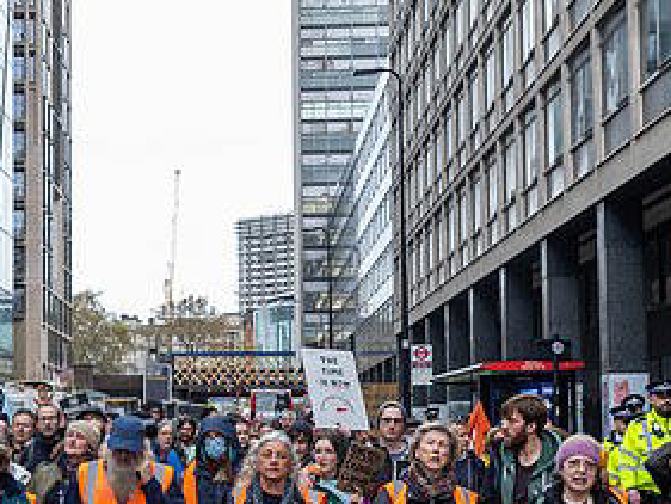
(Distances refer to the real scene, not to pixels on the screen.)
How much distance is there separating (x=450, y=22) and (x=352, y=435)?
39.9m

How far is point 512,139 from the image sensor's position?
41.9 metres

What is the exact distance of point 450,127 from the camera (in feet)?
178

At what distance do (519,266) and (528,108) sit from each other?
5.62 meters

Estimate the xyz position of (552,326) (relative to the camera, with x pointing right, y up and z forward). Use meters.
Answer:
(5.68, -1.97, 35.86)

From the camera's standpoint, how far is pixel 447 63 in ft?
178

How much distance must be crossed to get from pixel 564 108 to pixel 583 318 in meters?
9.35

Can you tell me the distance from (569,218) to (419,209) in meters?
28.8

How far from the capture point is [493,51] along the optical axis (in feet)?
146

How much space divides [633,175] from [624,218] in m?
2.82

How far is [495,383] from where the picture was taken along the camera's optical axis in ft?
112

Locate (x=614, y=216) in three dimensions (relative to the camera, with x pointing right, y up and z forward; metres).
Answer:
(6.25, 0.77, 31.07)

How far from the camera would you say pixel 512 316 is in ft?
139

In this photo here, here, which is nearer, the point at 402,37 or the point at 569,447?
the point at 569,447

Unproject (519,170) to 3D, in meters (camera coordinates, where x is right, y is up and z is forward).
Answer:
(5.40, 2.37, 40.70)

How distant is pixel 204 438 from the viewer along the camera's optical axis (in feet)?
27.2

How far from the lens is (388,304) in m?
73.3

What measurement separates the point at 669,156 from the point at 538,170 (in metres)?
11.8

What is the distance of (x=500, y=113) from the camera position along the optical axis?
43494mm
